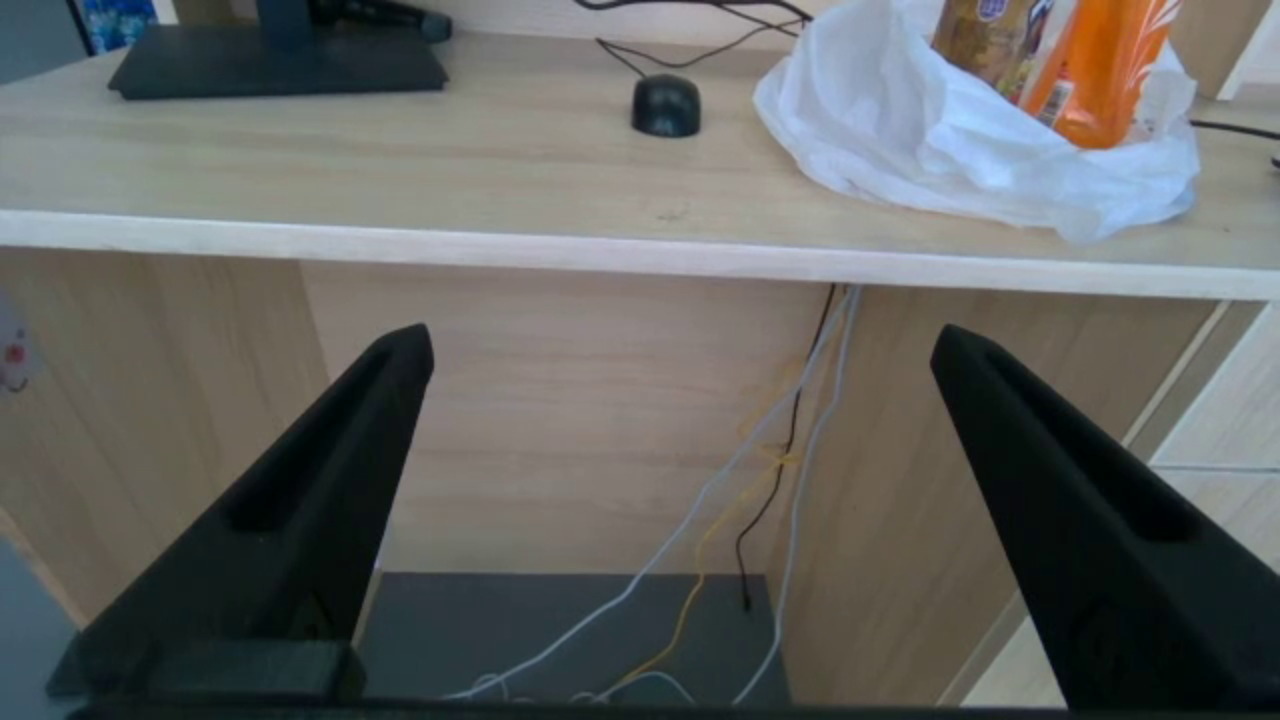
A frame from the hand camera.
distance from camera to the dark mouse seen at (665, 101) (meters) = 0.451
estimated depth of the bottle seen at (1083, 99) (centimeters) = 43.6
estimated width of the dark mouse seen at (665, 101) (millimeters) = 46
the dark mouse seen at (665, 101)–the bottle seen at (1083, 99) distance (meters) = 0.285
